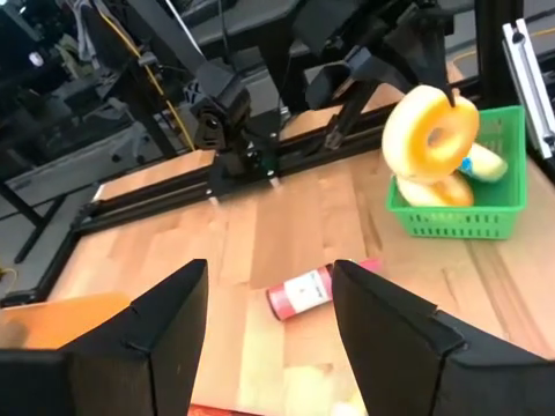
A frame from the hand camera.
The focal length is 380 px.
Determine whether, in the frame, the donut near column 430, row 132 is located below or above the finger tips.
Above
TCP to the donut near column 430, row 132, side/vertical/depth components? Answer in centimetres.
Right by 14.4 centimeters, up by 1.4 centimeters and forward by 20.2 centimeters
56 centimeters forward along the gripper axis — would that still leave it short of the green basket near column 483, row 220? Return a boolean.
False
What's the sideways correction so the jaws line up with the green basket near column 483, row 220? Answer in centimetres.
Right by 22.2 centimeters
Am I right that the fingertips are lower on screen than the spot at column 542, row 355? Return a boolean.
False
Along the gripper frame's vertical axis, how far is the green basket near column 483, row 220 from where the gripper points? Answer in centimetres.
Down by 7.0 centimeters
